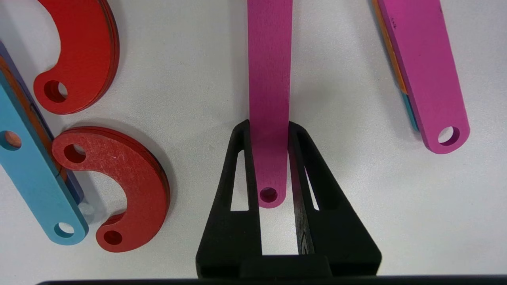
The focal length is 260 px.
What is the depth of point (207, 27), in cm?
11.0
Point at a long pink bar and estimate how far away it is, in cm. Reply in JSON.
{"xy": [270, 12], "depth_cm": 9.6}
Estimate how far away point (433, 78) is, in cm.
10.9
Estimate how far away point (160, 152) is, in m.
0.130
